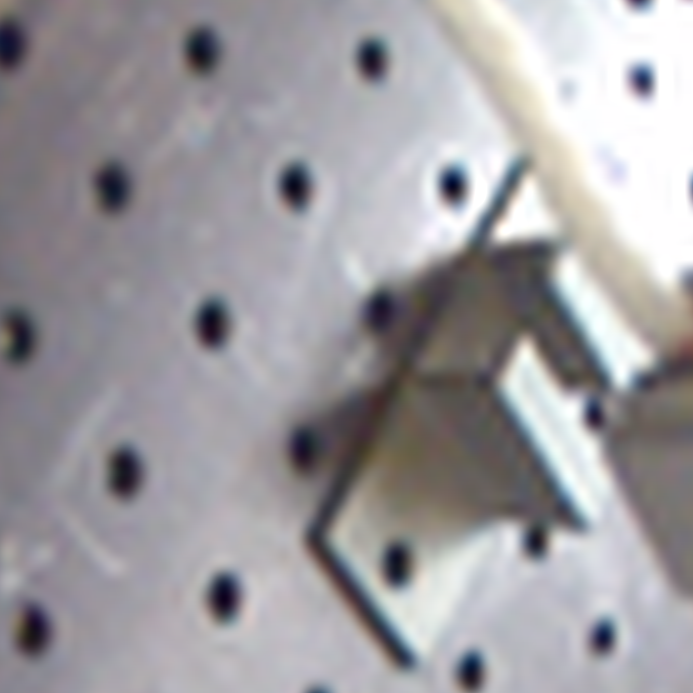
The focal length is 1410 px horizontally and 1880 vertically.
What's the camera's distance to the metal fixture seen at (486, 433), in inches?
9.6 in.
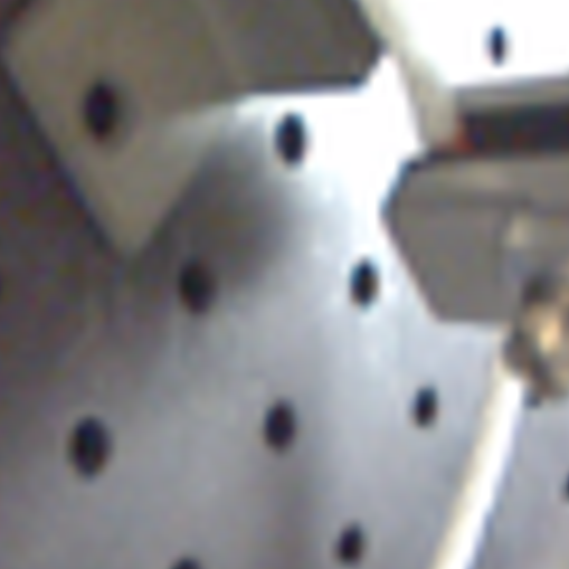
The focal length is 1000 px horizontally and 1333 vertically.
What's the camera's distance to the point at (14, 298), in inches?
5.0 in.
